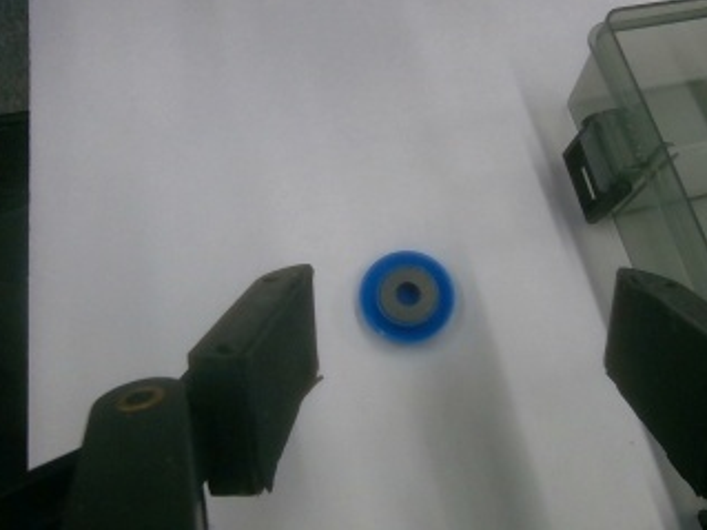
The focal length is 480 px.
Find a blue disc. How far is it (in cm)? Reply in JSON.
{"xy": [406, 291], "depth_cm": 14.9}
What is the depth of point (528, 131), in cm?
17.7
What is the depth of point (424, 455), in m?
0.14
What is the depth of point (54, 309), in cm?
14.8
